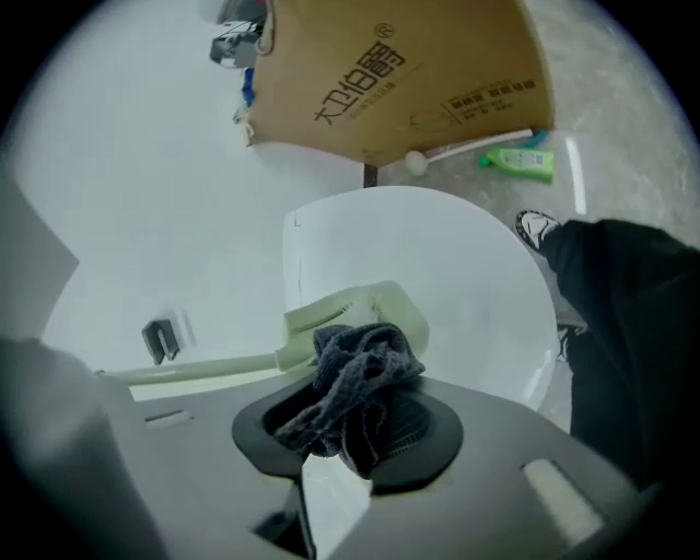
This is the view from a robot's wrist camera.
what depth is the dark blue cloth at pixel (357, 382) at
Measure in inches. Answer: 2.8 inches from the camera.
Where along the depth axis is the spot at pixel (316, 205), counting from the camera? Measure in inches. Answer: The depth is 12.7 inches.
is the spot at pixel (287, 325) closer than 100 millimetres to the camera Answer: No.
